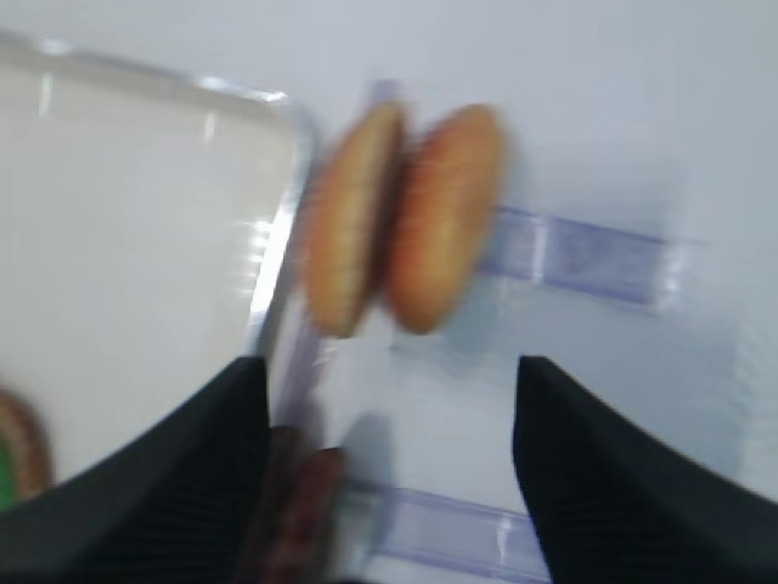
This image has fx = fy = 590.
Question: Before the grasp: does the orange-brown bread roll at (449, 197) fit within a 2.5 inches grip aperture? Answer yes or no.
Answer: Yes

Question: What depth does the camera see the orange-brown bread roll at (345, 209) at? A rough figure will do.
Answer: 8 inches

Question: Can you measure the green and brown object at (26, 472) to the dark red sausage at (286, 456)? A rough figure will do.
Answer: 5 inches

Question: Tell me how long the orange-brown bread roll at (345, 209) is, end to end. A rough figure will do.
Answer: 3 inches

